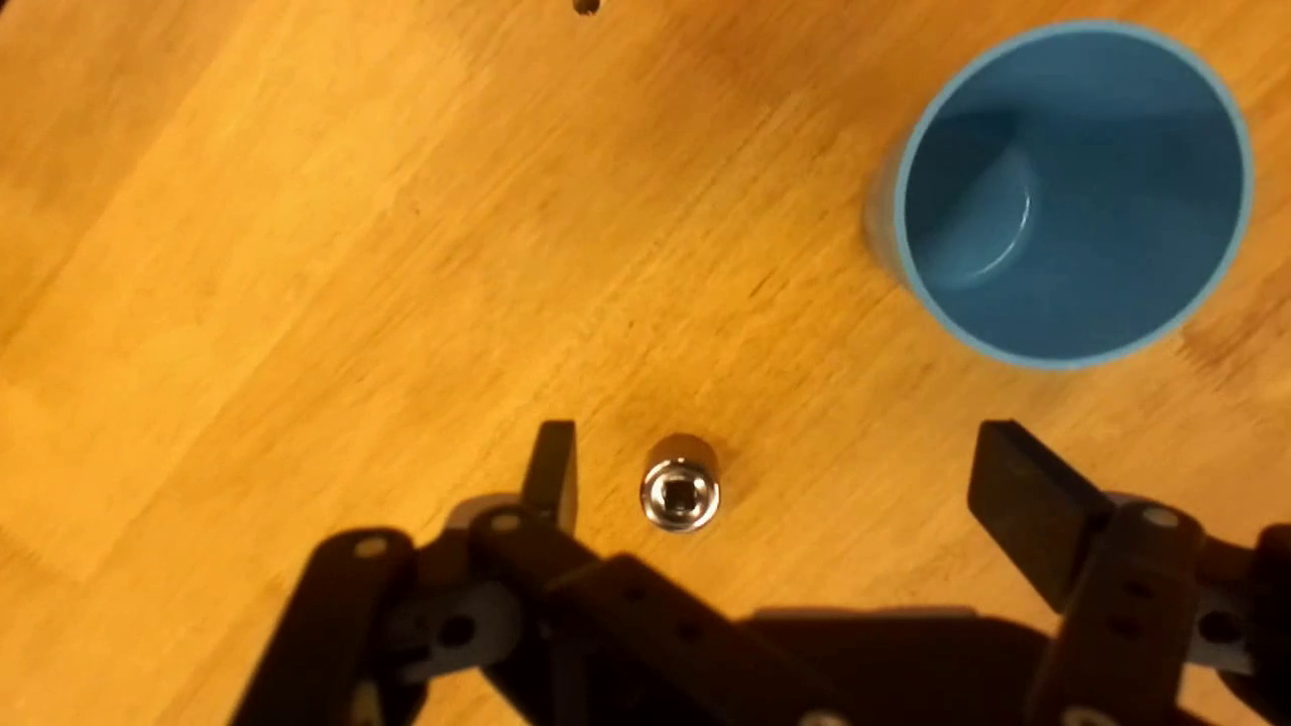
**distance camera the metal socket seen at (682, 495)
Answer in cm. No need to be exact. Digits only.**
25

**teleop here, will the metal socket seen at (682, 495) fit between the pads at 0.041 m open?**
Yes.

